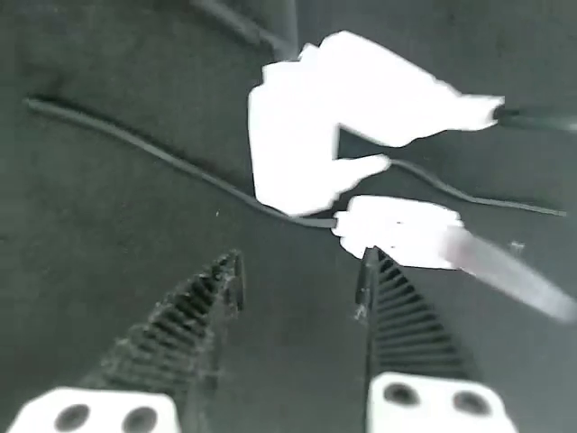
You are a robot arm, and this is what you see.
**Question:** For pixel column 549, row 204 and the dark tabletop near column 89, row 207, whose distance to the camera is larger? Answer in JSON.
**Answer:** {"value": "pixel column 549, row 204"}

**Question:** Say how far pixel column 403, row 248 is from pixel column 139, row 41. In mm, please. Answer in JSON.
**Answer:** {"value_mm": 140}

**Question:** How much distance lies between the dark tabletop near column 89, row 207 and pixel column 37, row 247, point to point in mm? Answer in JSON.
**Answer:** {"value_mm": 26}

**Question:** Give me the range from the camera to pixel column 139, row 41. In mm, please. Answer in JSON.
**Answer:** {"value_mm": 154}

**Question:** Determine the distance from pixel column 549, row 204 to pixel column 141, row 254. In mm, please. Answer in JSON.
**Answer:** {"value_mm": 223}

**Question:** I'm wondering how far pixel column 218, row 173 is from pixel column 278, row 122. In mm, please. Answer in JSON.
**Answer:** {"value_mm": 36}

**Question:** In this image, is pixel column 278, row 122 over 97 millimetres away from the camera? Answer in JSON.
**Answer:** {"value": true}

